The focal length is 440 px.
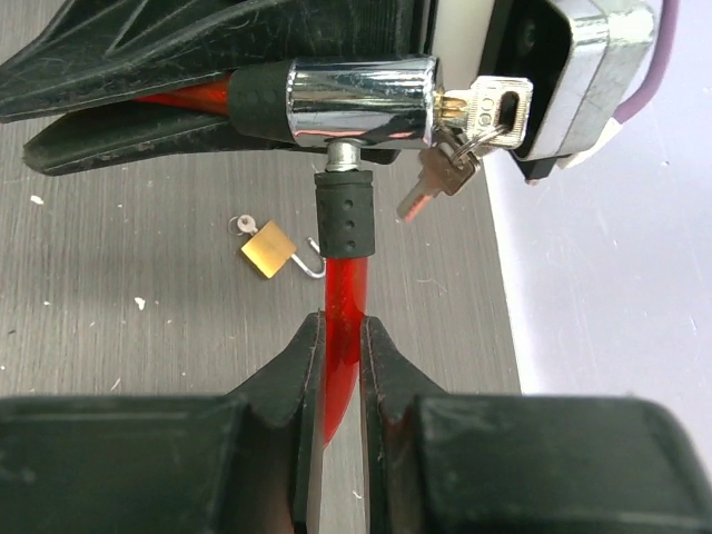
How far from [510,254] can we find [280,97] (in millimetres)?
620

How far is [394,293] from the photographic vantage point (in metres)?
0.523

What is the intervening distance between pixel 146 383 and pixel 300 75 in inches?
11.85

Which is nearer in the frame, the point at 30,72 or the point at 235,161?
the point at 30,72

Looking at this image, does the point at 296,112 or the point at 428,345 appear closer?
the point at 296,112

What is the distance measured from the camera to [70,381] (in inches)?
12.24

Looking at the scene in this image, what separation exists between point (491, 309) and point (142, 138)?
1.869 ft

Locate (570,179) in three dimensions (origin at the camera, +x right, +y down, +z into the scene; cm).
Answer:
(31.4, -13.2, 62.0)

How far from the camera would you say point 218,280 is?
0.396m

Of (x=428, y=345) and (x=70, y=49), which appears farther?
(x=428, y=345)

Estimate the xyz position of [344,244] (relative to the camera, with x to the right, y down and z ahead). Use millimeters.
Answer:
(-2, -8, 125)

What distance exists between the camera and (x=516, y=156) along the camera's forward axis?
135 mm

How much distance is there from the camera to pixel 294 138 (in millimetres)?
125

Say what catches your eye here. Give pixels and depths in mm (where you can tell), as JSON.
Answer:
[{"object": "chrome lock", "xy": [358, 102], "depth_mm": 113}, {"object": "key", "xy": [490, 109], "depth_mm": 118}, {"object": "red cable", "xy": [343, 298]}]

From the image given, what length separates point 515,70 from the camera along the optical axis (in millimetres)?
131

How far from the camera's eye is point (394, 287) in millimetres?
525

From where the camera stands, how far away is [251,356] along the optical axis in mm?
397

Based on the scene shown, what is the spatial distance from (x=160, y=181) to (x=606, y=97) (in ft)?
1.181
